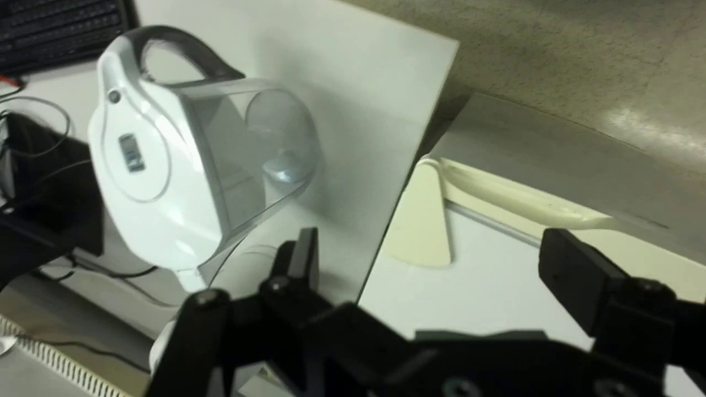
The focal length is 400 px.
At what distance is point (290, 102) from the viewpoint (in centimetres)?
60.9

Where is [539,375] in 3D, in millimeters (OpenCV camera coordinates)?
(39, 37, 85)

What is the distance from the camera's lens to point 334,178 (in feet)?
2.04

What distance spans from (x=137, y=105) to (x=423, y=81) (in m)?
0.35

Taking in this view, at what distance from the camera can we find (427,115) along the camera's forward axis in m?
0.55

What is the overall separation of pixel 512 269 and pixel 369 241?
0.822 ft

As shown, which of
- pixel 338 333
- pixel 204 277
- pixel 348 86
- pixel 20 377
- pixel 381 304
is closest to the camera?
pixel 338 333

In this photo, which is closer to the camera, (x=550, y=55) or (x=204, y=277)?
(x=204, y=277)

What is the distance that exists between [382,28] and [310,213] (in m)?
0.30

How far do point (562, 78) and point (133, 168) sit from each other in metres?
1.07

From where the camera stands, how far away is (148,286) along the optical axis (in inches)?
32.28

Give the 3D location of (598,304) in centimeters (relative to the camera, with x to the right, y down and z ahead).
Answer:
(7.6, 3.2, 12.6)

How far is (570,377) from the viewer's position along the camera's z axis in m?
0.08

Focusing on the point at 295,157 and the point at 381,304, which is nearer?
the point at 381,304

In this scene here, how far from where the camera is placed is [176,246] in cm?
38.5

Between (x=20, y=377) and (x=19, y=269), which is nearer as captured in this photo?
(x=19, y=269)

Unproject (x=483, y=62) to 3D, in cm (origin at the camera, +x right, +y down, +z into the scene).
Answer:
(36.1, -38.5, 113.1)

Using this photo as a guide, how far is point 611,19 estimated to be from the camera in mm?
1001

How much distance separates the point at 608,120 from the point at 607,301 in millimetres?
1145

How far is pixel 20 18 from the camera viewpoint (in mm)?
710

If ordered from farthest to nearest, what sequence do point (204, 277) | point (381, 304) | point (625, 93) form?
1. point (625, 93)
2. point (381, 304)
3. point (204, 277)

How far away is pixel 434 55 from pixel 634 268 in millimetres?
331

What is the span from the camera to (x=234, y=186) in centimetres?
42.0
